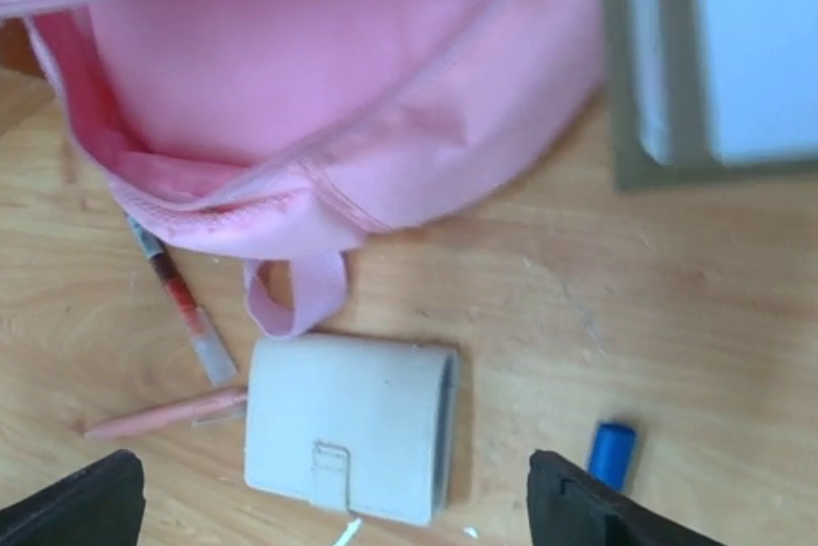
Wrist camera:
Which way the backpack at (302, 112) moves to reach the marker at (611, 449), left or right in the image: right.
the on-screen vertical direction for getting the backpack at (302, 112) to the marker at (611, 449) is down
